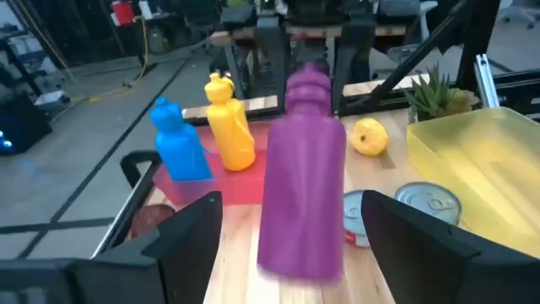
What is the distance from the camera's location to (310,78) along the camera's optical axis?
0.798 feet

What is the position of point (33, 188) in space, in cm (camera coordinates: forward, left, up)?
(217.1, 191.5, -27.4)

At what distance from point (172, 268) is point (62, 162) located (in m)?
3.029

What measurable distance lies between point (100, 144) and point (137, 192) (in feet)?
8.158

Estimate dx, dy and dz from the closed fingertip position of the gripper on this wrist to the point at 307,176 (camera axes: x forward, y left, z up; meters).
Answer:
(0.099, -0.017, 0.003)

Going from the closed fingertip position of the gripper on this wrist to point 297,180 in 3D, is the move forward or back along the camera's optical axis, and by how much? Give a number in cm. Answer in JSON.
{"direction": "forward", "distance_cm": 9.9}

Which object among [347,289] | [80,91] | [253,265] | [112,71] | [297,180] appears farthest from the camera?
[112,71]

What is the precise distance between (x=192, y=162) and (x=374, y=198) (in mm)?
399

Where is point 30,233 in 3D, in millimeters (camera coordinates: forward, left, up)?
(1743, 1553, -508)

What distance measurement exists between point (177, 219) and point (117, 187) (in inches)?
87.96

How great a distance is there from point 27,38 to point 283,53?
4797 millimetres

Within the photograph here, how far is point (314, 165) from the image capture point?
8.32 inches

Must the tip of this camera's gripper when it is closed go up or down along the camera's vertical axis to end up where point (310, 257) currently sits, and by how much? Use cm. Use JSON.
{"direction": "down", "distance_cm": 5.4}

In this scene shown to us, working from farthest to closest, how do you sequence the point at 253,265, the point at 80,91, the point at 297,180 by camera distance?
the point at 80,91 > the point at 253,265 > the point at 297,180

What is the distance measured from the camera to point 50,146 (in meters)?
2.765

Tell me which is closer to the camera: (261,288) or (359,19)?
(359,19)

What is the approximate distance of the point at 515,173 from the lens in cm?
44.2

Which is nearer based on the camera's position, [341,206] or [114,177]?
[341,206]

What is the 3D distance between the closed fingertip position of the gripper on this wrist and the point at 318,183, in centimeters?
10.2

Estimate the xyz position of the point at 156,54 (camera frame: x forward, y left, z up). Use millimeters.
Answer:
(4581, 1943, 1687)

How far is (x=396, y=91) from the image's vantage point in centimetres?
68.4

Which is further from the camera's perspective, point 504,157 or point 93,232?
point 93,232

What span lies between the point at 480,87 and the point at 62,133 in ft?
12.016

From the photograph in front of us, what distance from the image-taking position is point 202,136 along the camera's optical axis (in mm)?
618

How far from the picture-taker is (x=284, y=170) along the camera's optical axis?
215mm

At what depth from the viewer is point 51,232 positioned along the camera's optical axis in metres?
1.720

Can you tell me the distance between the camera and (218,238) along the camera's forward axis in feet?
0.323
